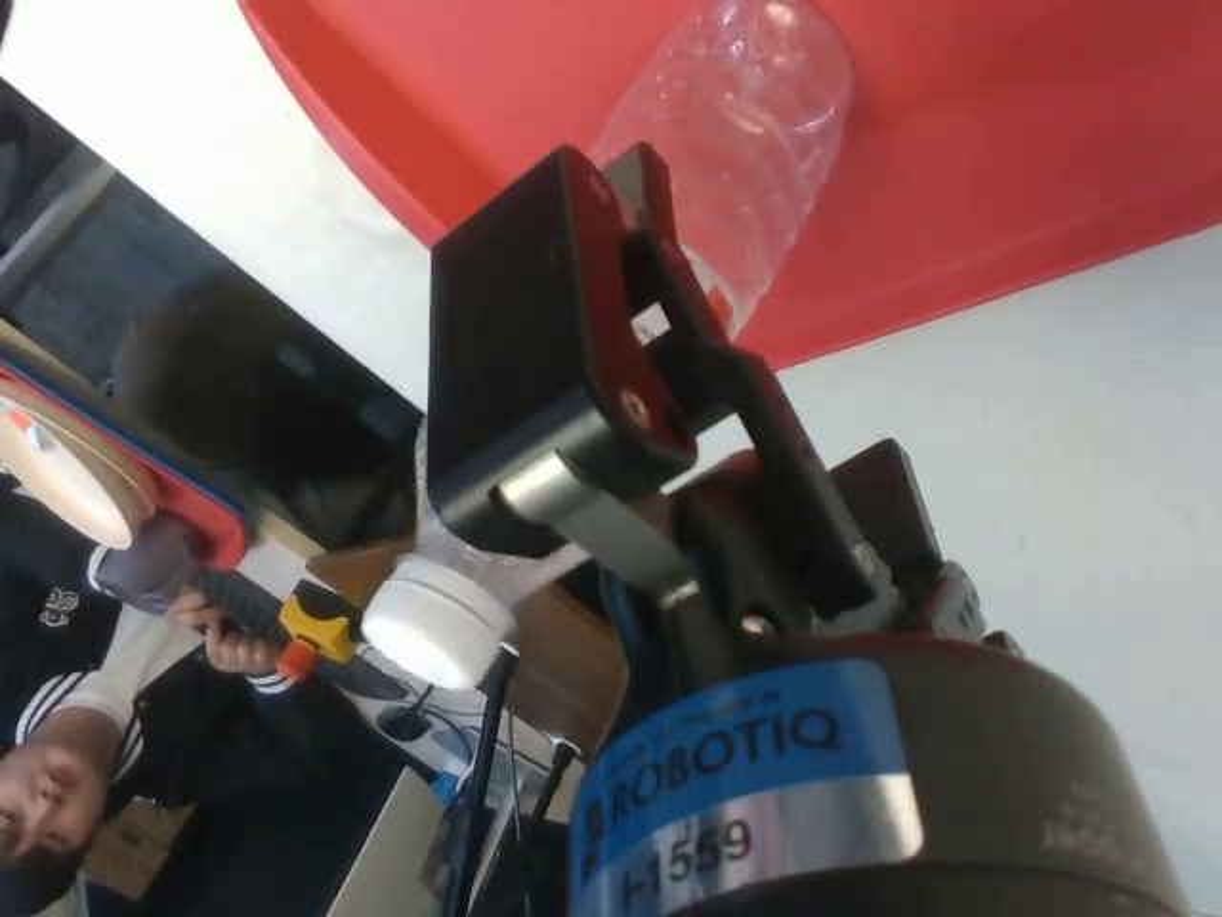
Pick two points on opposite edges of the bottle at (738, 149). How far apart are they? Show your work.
True span ≈ 6.4 cm
Endpoints: (634, 82), (815, 199)
Span in pixels = √((815 - 634)² + (199 - 82)²) = 216 px
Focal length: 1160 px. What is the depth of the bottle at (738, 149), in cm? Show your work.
Distance = focal length · true span / span in pixels = 1160 · 6.4 / 216 = 34.4 cm
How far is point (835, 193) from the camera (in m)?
0.411
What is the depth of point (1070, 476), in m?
0.491
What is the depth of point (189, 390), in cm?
175.4
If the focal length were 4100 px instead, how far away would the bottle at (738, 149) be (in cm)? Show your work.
Distance = focal length · true span / span in pixels = 4100 · 6.4 / 216 = 121.5 cm
